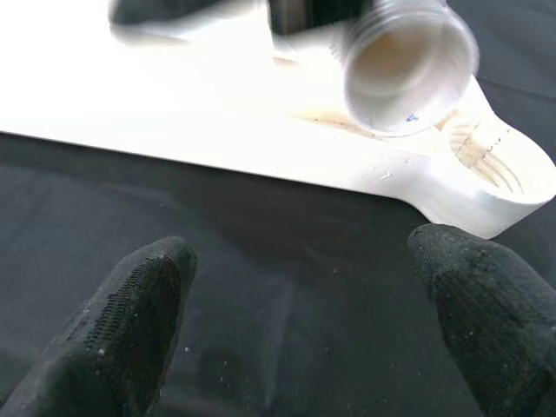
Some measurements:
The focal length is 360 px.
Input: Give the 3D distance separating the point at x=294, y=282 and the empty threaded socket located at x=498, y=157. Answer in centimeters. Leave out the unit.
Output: 12.1
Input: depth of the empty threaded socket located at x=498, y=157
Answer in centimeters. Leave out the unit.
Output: 17.9
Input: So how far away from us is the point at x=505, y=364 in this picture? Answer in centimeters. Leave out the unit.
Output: 6.2
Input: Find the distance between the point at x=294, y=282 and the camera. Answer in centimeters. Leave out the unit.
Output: 16.1
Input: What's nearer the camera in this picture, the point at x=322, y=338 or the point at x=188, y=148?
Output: point at x=322, y=338
